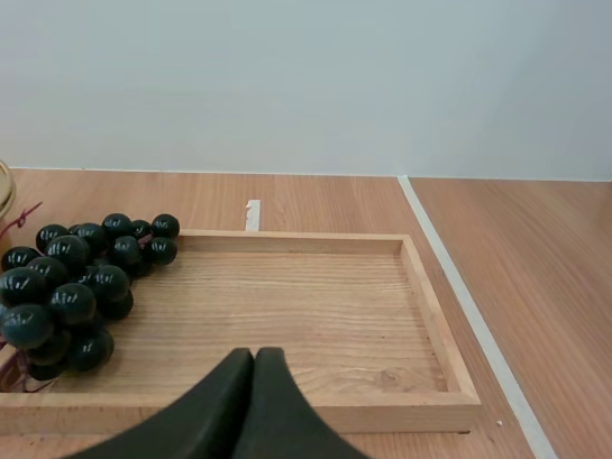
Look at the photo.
[request] How far does the surface at (104,193) lie from the point of view of this shot?
Options: 26 centimetres | 43 centimetres
[reply] 43 centimetres
[request] Find the depth of the surface at (381,192).
Options: 21 centimetres | 101 centimetres | 47 centimetres
[reply] 47 centimetres
[request] Taking depth into account, what's the distance between the surface at (381,192) and the surface at (21,93)?
Options: 13 centimetres | 37 centimetres | 22 centimetres
[reply] 37 centimetres
[request] Compute the norm of the vector from the surface at (104,193) to the surface at (603,273).
Options: 10 centimetres | 46 centimetres | 22 centimetres | 99 centimetres
[reply] 46 centimetres
[request] how far is the surface at (281,187) from the surface at (162,300) in real life
Options: 20 centimetres | 12 centimetres
[reply] 20 centimetres
[request] What's the camera depth reading for the surface at (281,187)?
Options: 21 centimetres | 46 centimetres
[reply] 46 centimetres
